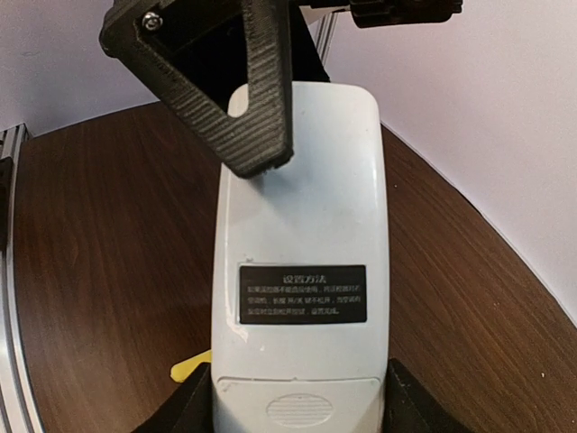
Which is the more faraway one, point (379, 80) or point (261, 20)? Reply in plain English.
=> It's point (379, 80).
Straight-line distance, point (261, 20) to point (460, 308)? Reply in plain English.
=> Close to 41.0 centimetres.
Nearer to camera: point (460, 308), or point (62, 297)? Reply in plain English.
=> Point (62, 297) is nearer.
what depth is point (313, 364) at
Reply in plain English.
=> 7.9 centimetres, roughly.
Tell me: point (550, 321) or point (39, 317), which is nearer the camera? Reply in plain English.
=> Point (39, 317), by the look of it.
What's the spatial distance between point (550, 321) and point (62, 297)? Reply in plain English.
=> The distance is about 69.6 centimetres.
